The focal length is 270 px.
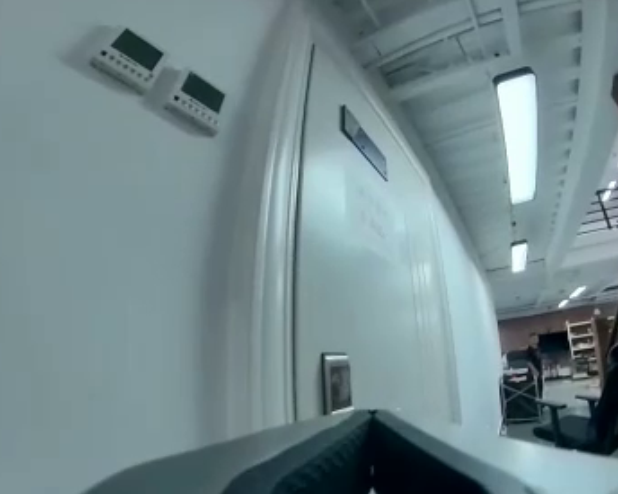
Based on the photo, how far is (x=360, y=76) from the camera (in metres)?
0.976

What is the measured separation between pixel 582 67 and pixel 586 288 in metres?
3.780

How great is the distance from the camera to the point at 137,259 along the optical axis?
0.879ft

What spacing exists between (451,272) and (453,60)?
1166 mm

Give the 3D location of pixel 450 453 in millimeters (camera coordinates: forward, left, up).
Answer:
(57, -38, -59)

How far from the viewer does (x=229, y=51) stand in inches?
17.63

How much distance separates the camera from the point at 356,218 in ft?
2.128

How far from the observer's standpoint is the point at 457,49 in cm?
108.6

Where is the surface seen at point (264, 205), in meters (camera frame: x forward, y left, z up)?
(0.402, 0.064, 0.060)

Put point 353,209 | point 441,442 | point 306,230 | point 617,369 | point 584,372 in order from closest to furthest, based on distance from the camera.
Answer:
point 441,442 < point 306,230 < point 353,209 < point 617,369 < point 584,372

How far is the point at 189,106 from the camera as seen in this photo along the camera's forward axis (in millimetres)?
355

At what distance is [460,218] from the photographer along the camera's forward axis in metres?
2.480

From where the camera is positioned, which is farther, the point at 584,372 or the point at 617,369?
the point at 584,372

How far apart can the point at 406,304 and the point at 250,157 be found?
0.588 meters

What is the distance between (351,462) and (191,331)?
253 mm

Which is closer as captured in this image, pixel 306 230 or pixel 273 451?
pixel 273 451

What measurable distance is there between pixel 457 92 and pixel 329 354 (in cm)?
163.5

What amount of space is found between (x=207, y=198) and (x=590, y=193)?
8.947ft

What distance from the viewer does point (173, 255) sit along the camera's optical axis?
0.299 metres

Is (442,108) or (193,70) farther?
(442,108)

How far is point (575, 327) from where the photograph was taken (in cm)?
274.8

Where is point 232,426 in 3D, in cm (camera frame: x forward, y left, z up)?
(27.4, 9.6, -20.0)

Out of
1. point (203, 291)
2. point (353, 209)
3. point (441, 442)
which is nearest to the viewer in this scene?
point (441, 442)
